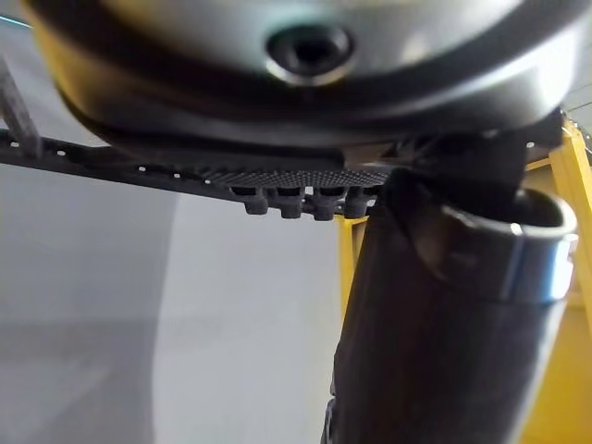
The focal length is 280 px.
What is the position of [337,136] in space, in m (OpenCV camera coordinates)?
(0.005, -0.018, 0.051)

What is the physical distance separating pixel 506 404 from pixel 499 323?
0.053 ft

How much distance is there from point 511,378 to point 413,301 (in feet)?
0.068

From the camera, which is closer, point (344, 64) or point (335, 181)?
point (344, 64)

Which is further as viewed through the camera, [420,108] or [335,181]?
[335,181]

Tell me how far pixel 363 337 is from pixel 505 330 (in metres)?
0.028

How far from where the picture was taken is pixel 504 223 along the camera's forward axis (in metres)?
0.045

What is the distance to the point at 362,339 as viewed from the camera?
6.5 centimetres

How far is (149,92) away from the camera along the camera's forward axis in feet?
0.151

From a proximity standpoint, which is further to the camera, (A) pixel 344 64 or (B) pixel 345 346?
(B) pixel 345 346

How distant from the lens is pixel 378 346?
0.061 metres

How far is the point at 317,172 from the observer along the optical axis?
0.065m

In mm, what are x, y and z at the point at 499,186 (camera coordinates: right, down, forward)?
(33, -9, 48)

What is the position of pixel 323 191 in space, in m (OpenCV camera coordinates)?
(0.005, -0.016, 0.098)

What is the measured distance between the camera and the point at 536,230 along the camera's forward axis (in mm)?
45

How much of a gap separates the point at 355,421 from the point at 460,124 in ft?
0.223

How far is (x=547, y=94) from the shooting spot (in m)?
0.046

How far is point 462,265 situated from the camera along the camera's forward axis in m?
0.048

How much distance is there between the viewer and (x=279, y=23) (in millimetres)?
42

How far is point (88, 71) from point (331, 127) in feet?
0.133
